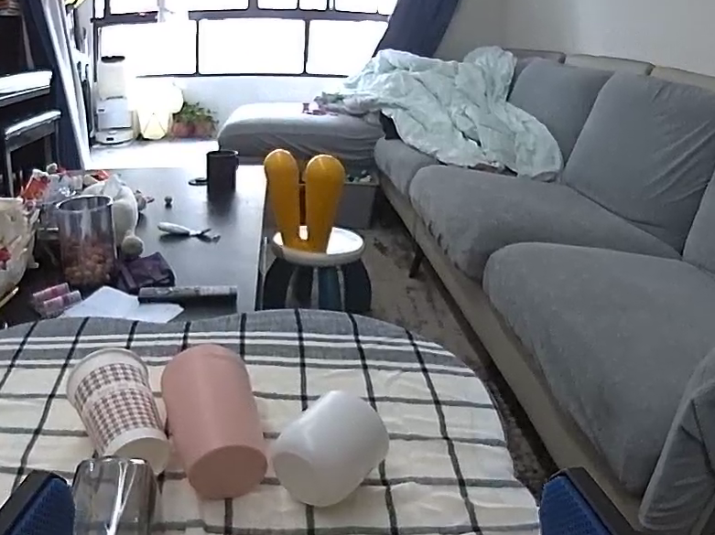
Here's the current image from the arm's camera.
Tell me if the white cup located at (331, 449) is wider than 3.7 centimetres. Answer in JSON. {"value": true}
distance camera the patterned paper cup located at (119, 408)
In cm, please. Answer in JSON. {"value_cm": 39.7}
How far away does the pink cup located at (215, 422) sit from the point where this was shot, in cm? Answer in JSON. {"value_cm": 38.9}
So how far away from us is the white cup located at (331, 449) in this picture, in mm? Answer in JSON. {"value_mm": 371}
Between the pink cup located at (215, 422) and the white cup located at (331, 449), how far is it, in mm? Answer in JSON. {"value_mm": 84}
